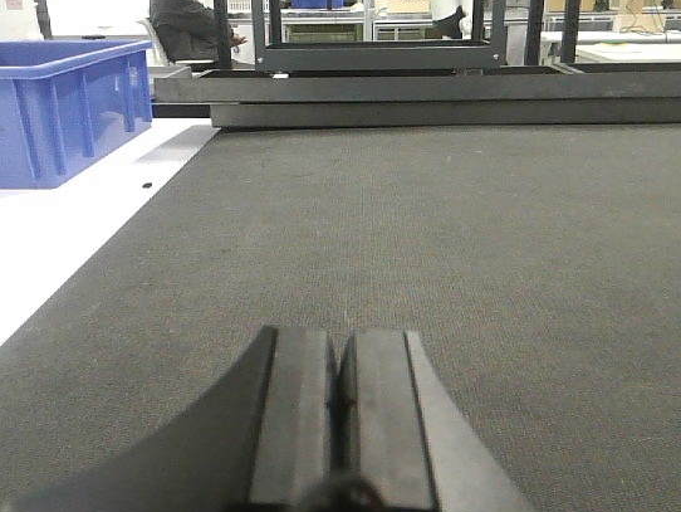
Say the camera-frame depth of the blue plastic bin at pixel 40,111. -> Around 31.8 in
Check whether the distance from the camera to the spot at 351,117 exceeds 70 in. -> No
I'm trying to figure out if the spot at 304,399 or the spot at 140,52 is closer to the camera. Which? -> The spot at 304,399
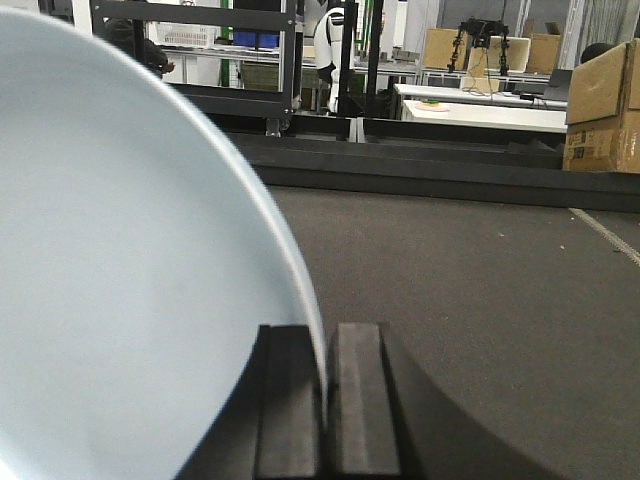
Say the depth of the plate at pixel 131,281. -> Around 6.1 in
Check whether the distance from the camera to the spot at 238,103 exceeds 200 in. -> No
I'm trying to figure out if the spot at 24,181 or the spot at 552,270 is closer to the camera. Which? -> The spot at 24,181
